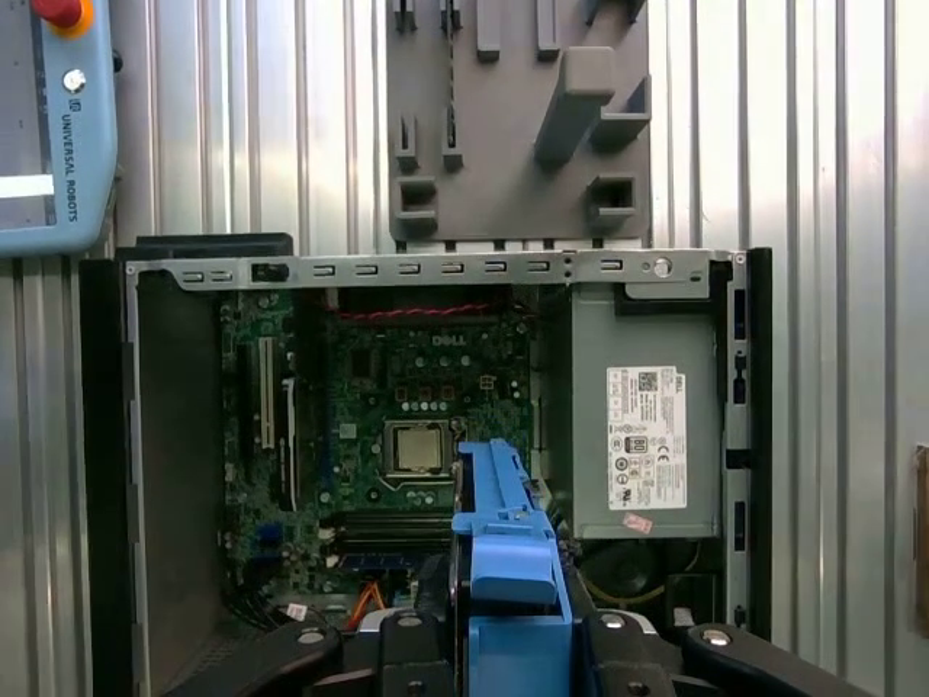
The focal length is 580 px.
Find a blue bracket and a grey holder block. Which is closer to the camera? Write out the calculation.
Blue bracket: pixel (517, 652), depth: about 11.7 cm
Grey holder block: pixel (585, 90), depth: about 31.8 cm
Compare the depths: 11.7 < 31.8
Closer: blue bracket
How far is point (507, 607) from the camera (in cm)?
12.3
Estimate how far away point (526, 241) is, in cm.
46.3
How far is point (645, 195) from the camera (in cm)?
45.7
